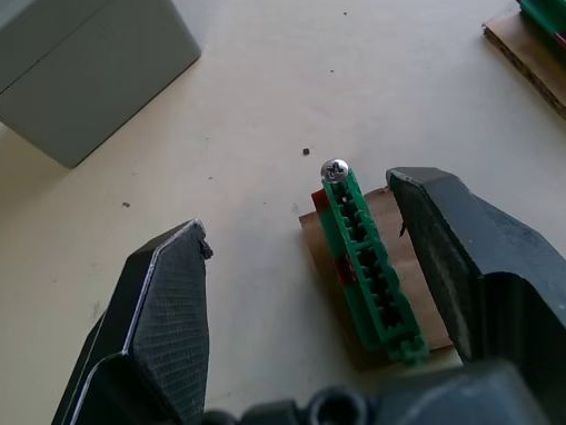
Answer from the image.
Q1. Quick check: how far is the spot at (475,247) from the green screw holder at (368,266)? A rough figure will do.
A1. 4 cm

Q2. Tell me how far it is between the spot at (389,53) and the spot at (509,137). A rough figure will do.
A2. 5 cm

Q3. Tell me the distance from the viewpoint to the green screw holder at (368,266). A rough figure will do.
A3. 11 cm

Q4. How far from the camera would you say the spot at (341,176) is? A rough figure will do.
A4. 12 cm

Q5. What depth does the camera see the spot at (102,208) at? A rough figure will do.
A5. 17 cm

Q6. Report the point-to-point distance between the spot at (341,176) and the spot at (272,361). A rough figure will do.
A6. 5 cm

